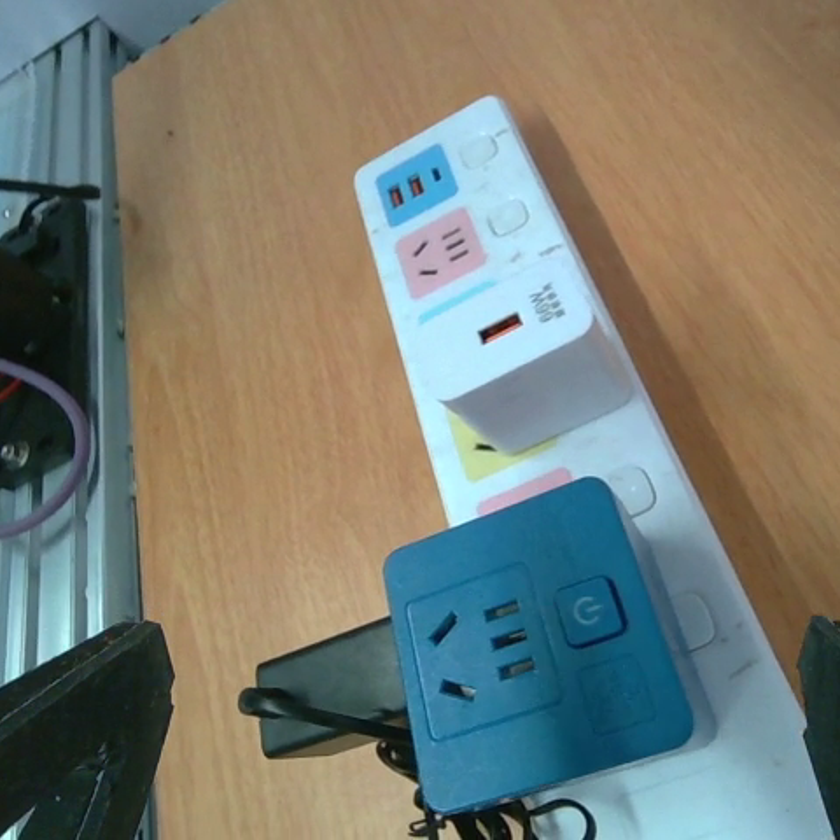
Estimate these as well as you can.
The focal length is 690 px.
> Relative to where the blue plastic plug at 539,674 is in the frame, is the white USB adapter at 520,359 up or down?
Up.
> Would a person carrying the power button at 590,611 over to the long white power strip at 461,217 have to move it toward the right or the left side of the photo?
Left.
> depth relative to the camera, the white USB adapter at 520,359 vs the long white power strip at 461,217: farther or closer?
Closer.
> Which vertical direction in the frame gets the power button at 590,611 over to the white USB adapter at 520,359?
Up.
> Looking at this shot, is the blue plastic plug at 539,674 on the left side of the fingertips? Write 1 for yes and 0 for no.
0
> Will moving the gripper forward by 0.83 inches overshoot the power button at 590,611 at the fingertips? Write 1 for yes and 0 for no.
0
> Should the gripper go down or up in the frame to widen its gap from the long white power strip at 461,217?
Down.
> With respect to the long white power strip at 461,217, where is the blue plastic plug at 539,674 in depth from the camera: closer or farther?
Closer.
